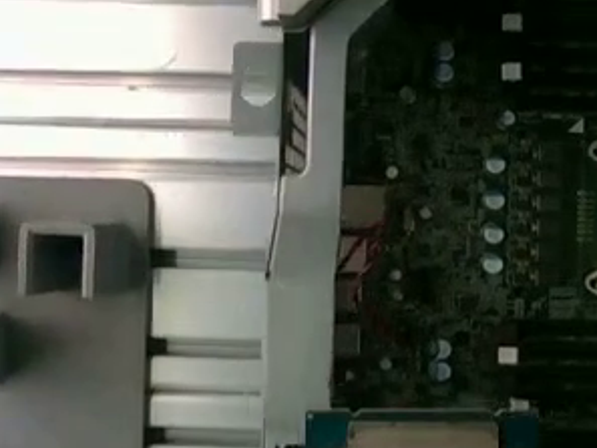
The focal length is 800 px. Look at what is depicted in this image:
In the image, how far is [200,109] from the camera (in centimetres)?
36.6

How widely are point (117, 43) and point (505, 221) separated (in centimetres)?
19.2

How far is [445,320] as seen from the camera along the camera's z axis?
334 millimetres

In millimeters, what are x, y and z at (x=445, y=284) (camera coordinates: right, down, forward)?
(62, 25, 334)

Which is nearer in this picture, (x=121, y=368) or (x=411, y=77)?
(x=411, y=77)

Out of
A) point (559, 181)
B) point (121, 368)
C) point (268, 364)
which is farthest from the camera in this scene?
point (121, 368)

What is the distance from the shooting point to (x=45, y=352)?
0.366 m

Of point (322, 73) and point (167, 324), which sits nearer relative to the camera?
point (322, 73)

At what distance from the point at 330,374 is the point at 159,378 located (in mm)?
194

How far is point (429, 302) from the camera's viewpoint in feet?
1.095

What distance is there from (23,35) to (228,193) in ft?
0.390

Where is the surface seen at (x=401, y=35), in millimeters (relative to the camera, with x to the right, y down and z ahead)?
(44, -80, 335)

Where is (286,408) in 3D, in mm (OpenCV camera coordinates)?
(-2, 43, 189)

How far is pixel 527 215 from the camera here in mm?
330

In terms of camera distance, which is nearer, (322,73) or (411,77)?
(322,73)

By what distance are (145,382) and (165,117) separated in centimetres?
11.9

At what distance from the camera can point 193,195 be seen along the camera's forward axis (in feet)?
1.202

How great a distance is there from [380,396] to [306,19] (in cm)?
18.6

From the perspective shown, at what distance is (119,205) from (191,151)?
1.57 inches

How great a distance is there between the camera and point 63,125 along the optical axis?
0.372 metres

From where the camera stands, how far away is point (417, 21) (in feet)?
1.093

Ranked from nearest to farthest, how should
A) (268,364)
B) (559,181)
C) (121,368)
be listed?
(268,364) → (559,181) → (121,368)

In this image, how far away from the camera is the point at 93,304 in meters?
0.364
